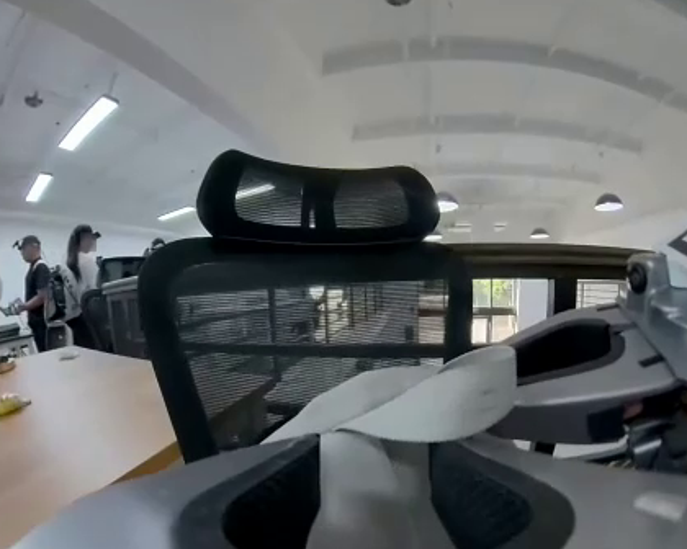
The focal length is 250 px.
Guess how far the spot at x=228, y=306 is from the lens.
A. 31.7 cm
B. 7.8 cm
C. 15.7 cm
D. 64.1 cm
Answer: A
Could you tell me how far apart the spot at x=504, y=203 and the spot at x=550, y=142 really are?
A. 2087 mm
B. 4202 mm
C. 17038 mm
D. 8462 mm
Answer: A
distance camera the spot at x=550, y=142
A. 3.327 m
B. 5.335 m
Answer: A
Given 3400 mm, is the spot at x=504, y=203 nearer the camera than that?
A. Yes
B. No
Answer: B
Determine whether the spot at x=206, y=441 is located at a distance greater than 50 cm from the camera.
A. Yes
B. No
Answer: B
